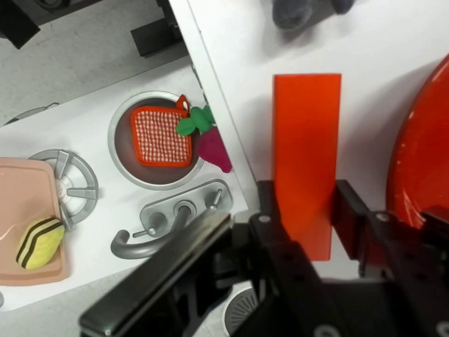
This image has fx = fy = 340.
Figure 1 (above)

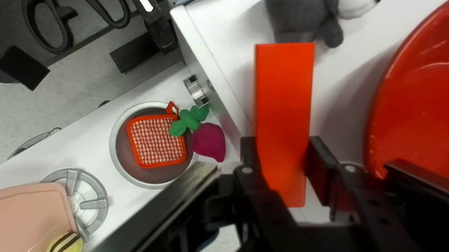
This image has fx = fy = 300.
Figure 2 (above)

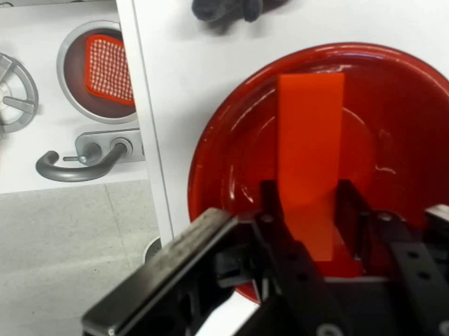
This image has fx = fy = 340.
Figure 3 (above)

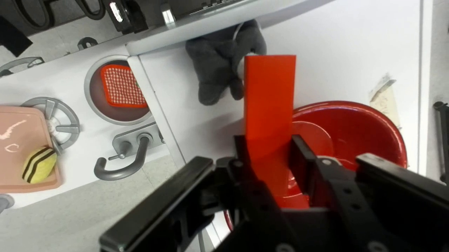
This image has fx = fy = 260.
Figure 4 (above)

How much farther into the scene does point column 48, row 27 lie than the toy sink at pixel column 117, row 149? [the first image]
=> Looks like 36 cm.
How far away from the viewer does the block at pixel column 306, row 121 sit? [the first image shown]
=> That's 15 cm.
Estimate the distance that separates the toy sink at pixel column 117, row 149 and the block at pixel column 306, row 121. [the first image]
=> About 49 cm, straight-line.
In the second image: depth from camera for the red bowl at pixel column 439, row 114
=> About 18 cm.
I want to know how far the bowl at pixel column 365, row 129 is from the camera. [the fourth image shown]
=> That's 21 cm.
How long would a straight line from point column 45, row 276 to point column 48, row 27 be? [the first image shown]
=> Approximately 67 cm.
